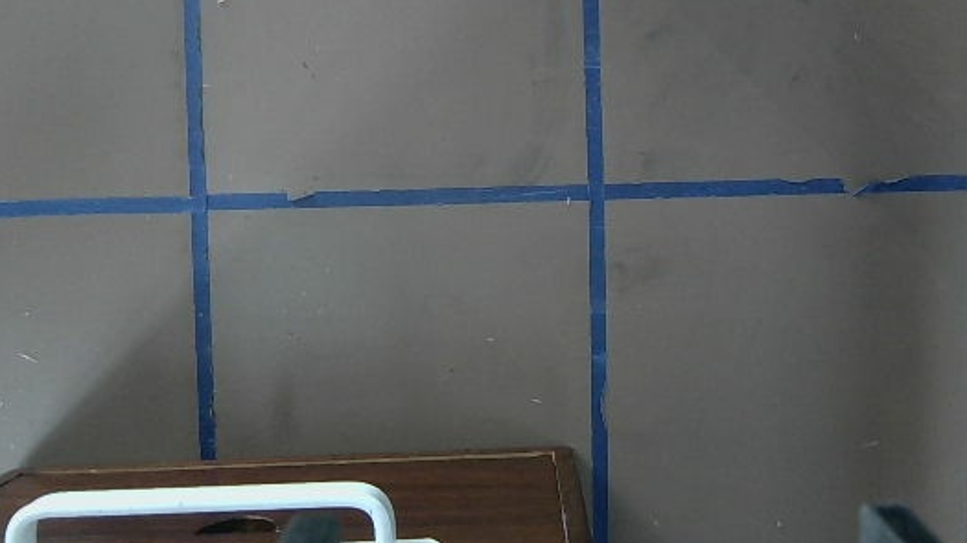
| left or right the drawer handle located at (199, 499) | left |
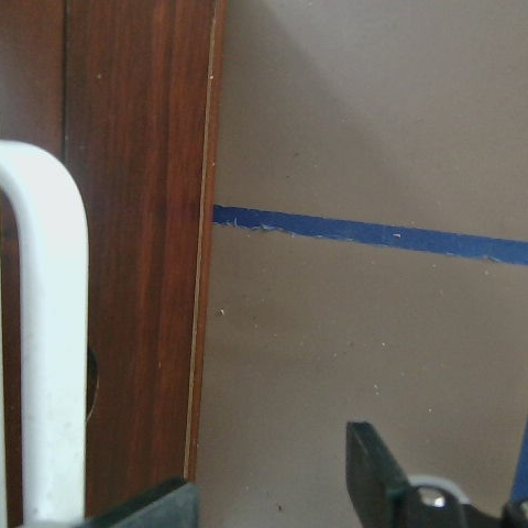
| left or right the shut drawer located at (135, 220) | left |
